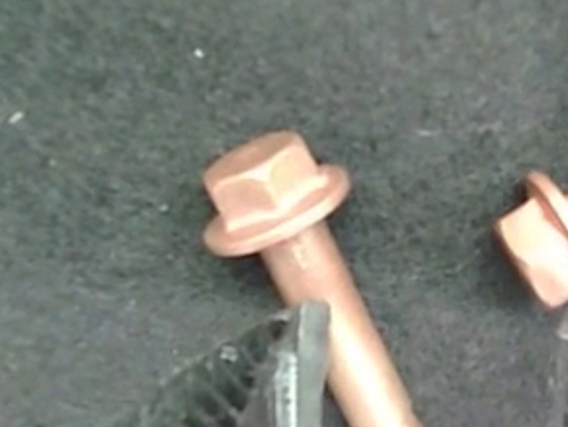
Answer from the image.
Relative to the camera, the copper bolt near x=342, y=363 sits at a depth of 125 mm.
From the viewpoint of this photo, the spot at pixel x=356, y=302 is 125 mm away.
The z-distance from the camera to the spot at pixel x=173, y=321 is 131 mm.
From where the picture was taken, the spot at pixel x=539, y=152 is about 118 mm away.
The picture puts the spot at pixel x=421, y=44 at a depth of 115 mm.
